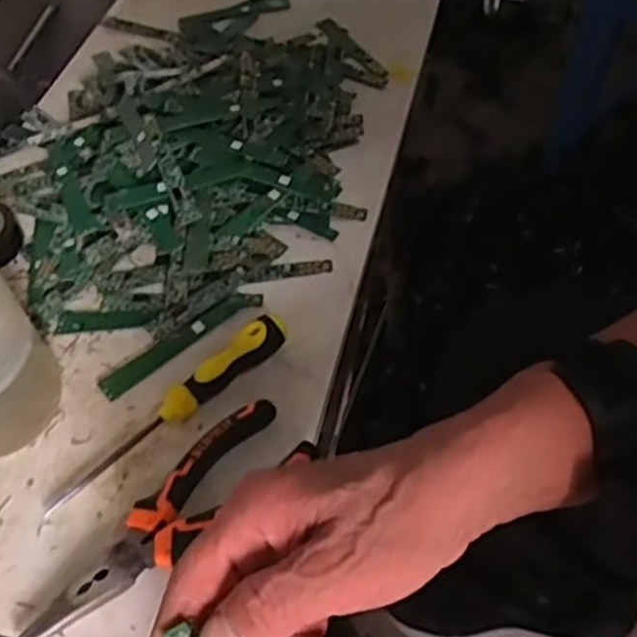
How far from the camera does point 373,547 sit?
0.876 ft

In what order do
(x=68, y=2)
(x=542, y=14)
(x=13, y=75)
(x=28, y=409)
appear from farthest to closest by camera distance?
1. (x=542, y=14)
2. (x=68, y=2)
3. (x=13, y=75)
4. (x=28, y=409)

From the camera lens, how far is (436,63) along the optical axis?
3.816 ft

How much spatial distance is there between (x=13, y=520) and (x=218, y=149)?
0.26 m

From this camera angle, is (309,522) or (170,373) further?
(170,373)

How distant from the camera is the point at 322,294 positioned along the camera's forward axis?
1.591 feet

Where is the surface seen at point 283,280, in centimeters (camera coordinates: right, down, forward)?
(-2.2, -2.4, 49.4)

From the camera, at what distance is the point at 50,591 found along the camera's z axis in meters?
0.38

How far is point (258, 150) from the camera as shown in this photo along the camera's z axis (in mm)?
531

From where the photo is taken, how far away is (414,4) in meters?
0.65

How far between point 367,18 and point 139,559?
1.554 ft

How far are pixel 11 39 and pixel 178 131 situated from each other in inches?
13.32

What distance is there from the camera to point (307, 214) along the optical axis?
0.52 metres

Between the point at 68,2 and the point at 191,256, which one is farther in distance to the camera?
the point at 68,2

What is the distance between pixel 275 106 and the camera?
0.55 m

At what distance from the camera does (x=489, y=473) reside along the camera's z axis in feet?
0.95

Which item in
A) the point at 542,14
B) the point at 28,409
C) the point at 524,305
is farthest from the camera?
the point at 542,14

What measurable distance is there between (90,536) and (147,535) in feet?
0.12

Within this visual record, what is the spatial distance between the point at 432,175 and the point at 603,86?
291 mm

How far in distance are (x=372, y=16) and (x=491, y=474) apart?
18.76 inches

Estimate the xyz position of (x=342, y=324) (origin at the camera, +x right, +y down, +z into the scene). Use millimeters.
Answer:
(15, 3, 471)

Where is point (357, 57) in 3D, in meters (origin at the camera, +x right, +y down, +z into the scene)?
(0.032, -0.210, 0.619)

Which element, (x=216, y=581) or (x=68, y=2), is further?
(x=68, y=2)
